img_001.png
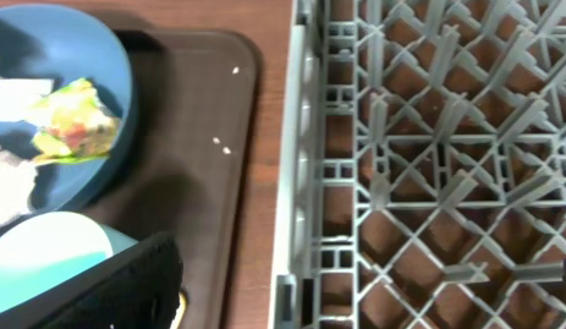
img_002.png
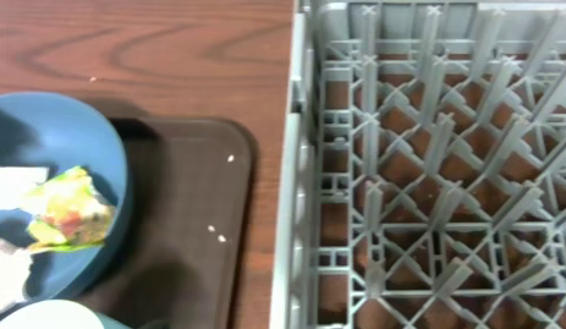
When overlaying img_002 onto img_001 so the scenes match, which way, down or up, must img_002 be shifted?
up

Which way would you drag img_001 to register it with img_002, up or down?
down

